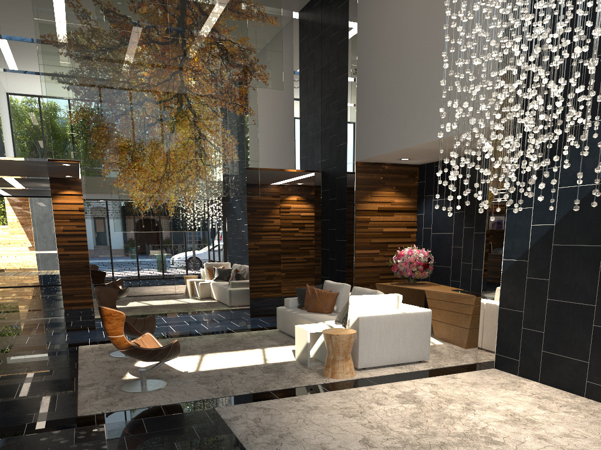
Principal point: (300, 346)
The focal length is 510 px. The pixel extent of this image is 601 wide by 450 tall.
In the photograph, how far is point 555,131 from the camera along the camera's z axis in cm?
391

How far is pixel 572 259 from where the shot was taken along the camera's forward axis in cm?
498

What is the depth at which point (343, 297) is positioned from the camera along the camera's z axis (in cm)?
760

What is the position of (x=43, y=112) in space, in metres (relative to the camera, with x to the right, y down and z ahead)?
(-4.00, -3.65, 7.89)

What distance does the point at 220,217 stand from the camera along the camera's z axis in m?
9.27

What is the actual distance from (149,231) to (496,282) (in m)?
5.21

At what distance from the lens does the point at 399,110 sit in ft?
24.1

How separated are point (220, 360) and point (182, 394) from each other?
140cm

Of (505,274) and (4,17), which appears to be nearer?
(505,274)

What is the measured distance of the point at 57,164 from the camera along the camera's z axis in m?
8.73

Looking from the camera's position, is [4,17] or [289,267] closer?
[4,17]

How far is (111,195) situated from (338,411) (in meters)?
6.08

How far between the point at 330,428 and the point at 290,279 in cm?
929

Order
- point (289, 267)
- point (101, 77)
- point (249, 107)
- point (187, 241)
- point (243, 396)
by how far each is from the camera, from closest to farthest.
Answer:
point (243, 396) → point (101, 77) → point (249, 107) → point (187, 241) → point (289, 267)

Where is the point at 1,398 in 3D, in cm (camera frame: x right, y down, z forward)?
(-304, 53, 515)

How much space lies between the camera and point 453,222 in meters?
8.41

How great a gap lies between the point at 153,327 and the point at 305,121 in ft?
17.0

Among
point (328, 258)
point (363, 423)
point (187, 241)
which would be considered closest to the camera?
point (363, 423)

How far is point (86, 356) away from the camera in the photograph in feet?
22.5

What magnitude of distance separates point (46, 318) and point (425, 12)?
8.44 meters

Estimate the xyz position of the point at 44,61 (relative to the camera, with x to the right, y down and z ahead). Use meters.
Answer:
(-3.54, -3.95, 7.00)

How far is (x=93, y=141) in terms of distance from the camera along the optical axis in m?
7.42

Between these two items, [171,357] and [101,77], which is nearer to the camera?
[171,357]
